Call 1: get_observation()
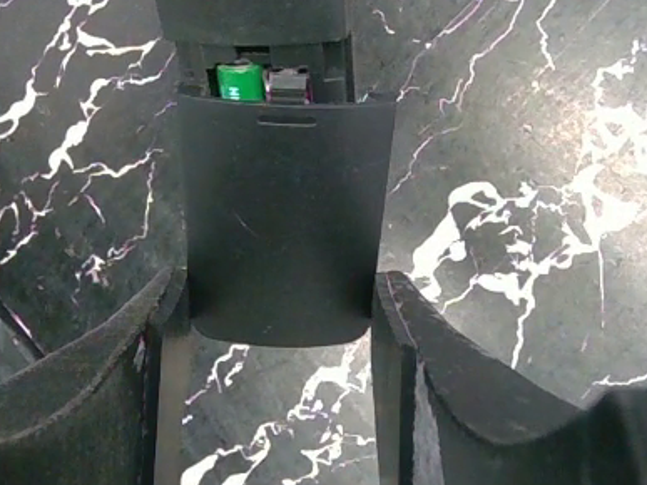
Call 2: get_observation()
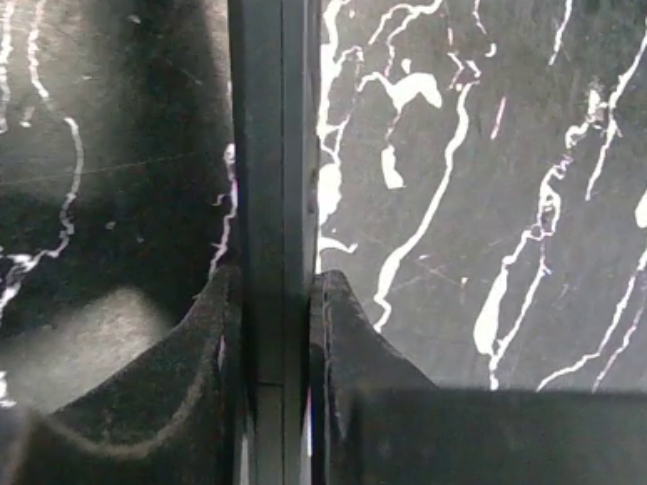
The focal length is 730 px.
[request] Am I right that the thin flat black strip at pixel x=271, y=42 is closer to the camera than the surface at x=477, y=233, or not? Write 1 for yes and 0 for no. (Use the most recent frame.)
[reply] 1
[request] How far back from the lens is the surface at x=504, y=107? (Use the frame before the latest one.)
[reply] The depth is 301 mm.
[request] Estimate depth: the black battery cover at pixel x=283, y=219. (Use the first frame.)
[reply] About 135 mm.
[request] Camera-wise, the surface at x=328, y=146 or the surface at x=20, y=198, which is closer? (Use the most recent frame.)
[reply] Looks like the surface at x=20, y=198.
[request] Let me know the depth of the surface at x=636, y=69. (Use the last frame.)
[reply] Approximately 217 mm.
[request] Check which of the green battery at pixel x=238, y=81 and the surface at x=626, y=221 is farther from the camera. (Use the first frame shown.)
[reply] the surface at x=626, y=221
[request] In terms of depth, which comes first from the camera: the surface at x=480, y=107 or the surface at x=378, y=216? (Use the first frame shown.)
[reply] That would be the surface at x=378, y=216.
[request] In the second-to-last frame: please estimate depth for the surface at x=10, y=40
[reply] Roughly 360 mm.
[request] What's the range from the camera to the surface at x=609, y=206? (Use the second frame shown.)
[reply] It's 231 mm away.
